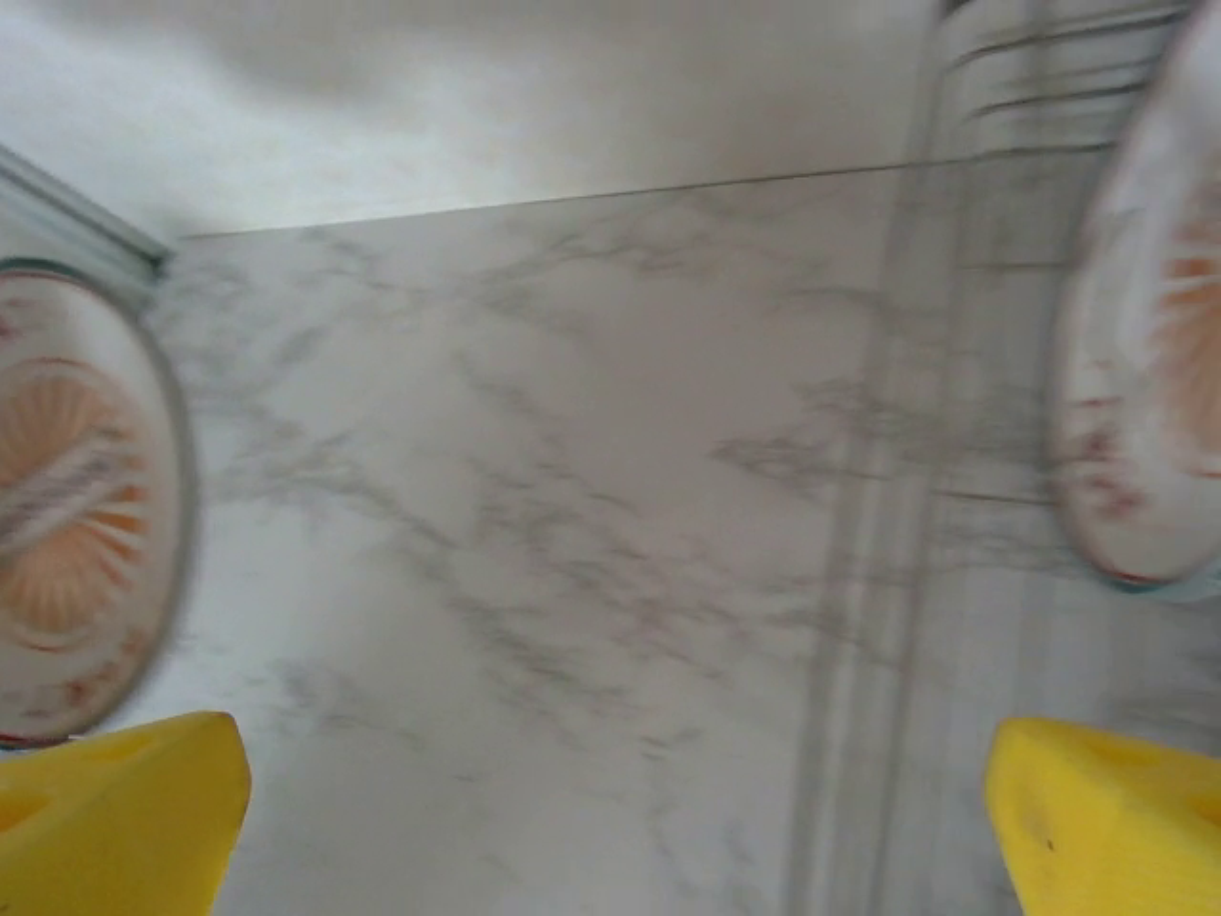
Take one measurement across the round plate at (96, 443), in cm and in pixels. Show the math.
Physical size ≈ 16.6 cm
Edge pixels: (97, 291), (97, 722)
Size in pixels = 722 − 291 = 431 px
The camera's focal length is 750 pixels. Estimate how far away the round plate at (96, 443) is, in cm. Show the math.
Distance = focal length × physical size ÷ size in pixels = 750 × 16.6 ÷ 431 = 28.9 cm
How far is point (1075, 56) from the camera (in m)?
0.308
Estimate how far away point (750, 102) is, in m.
0.378
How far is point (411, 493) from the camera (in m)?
0.469
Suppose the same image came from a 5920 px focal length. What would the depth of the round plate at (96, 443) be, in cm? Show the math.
Distance = focal length × physical size ÷ size in pixels = 5920 × 16.6 ÷ 431 = 228.0 cm
